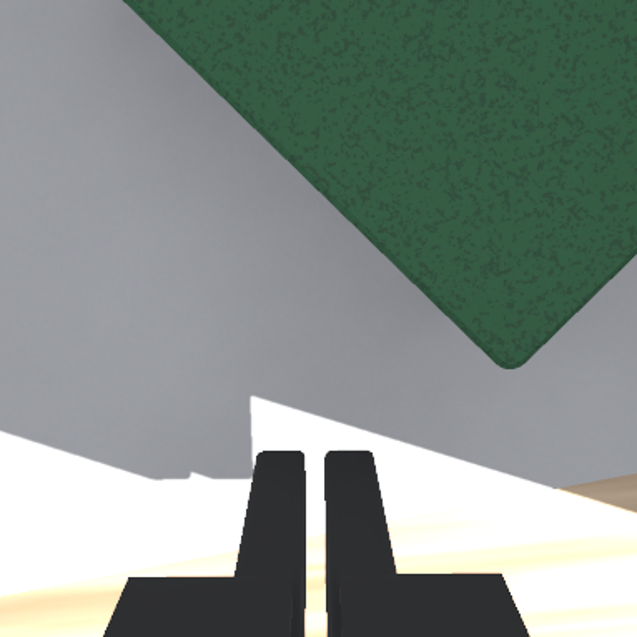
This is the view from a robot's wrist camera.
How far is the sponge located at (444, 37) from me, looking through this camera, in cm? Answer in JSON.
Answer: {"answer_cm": 10.7}
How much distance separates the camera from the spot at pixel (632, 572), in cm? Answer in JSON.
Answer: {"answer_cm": 16.3}
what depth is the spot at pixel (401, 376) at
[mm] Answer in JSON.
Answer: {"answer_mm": 155}
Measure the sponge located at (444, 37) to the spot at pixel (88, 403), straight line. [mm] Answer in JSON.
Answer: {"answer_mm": 94}
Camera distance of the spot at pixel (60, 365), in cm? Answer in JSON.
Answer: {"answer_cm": 15.5}
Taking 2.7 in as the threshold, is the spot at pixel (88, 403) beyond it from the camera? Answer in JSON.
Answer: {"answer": true}
